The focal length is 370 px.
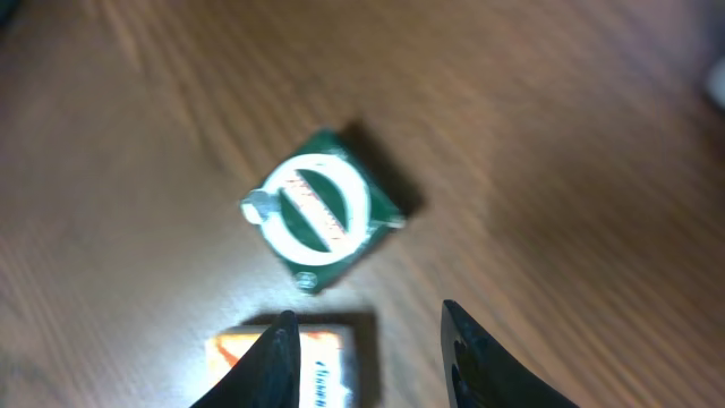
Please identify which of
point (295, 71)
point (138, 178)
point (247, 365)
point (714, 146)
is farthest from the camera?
point (138, 178)

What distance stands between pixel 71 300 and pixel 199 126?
0.498 feet

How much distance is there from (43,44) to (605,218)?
0.392 m

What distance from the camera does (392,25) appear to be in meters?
0.208

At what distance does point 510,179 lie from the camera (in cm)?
18.6

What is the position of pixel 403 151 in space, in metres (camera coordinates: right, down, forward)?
(0.024, -0.028, 0.201)

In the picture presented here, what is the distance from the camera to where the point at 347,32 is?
0.704 feet

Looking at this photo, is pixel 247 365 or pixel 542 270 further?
pixel 542 270

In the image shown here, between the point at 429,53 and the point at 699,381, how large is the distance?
199 millimetres

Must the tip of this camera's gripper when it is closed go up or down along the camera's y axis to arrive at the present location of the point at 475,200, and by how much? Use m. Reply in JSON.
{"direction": "up", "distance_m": 0.036}

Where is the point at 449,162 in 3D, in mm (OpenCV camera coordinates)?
(48, -21, 194)

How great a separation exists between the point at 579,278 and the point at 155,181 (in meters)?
0.253

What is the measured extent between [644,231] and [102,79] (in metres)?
0.343

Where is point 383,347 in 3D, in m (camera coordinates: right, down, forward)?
(0.013, 0.077, 0.196)

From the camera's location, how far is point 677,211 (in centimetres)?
16.7

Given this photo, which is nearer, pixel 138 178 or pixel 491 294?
pixel 491 294

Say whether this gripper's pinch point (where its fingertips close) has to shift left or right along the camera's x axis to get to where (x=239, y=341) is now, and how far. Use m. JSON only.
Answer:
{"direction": "left", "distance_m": 0.061}

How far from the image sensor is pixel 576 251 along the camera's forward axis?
17.6cm

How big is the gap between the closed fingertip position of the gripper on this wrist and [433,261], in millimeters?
105

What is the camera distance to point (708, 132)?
0.166 m

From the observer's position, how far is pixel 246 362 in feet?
0.213

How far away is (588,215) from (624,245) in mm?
20

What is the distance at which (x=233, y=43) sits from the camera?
23.3 cm

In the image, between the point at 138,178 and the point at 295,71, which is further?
the point at 138,178

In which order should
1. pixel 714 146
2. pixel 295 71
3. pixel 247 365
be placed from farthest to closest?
pixel 295 71
pixel 714 146
pixel 247 365

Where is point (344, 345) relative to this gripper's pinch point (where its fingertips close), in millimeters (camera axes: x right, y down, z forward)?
(-7, 36, 87)

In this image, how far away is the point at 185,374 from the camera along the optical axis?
22.5 cm
